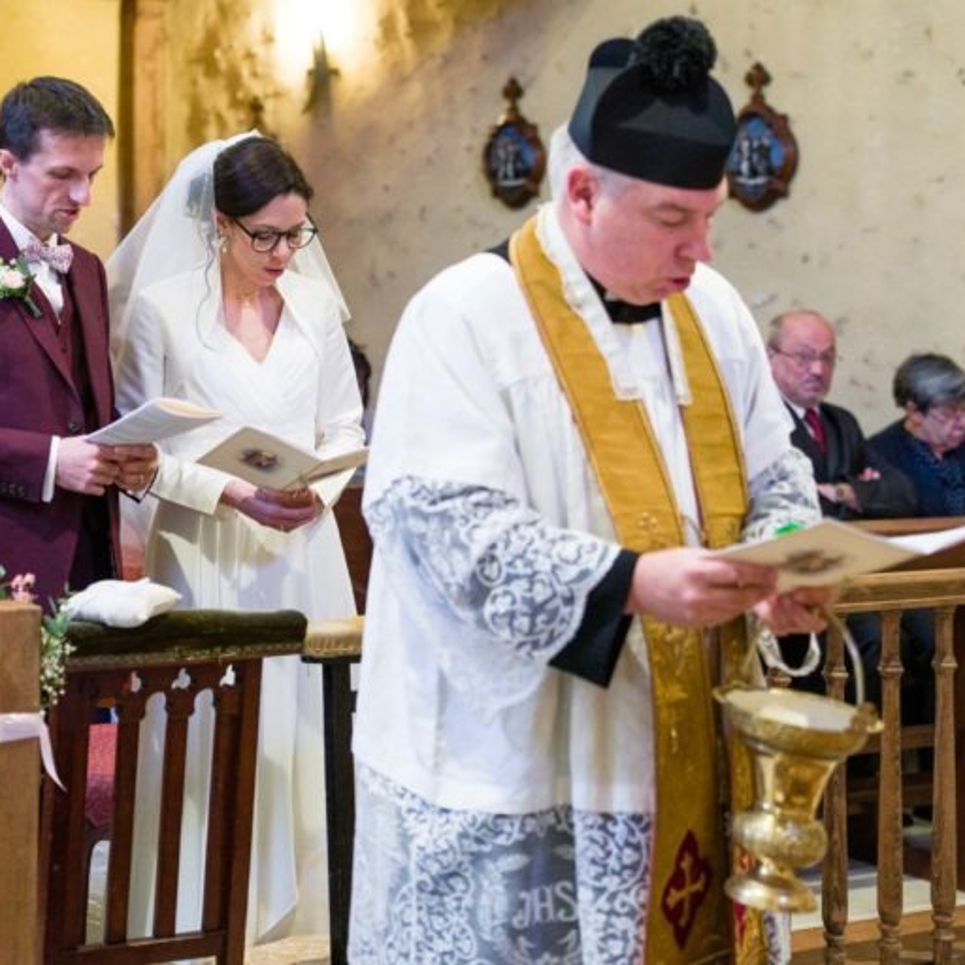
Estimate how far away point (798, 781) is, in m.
2.574
